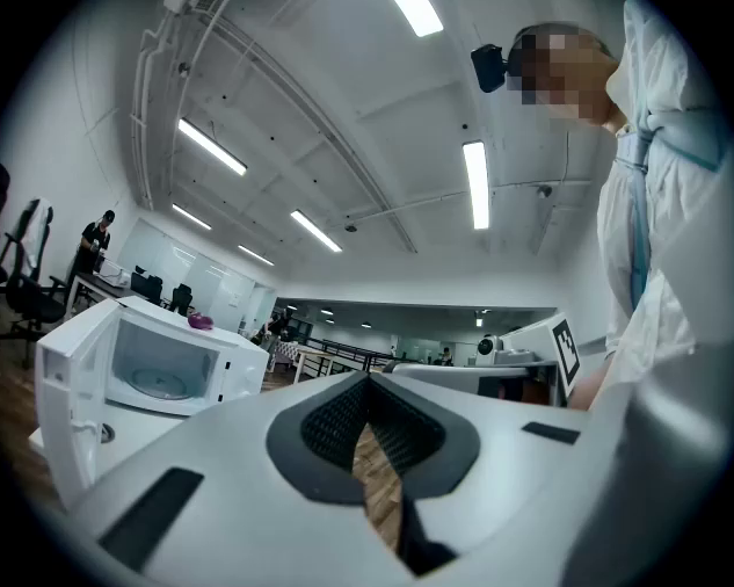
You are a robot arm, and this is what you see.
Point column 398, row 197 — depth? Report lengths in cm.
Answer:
268.3 centimetres
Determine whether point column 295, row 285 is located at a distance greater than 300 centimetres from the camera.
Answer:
Yep
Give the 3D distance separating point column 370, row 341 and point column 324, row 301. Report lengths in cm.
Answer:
204.3 centimetres
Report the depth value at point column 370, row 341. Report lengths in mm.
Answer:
5656 millimetres
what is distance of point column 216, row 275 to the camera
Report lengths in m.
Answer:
4.403 metres
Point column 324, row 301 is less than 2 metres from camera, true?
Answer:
Nope
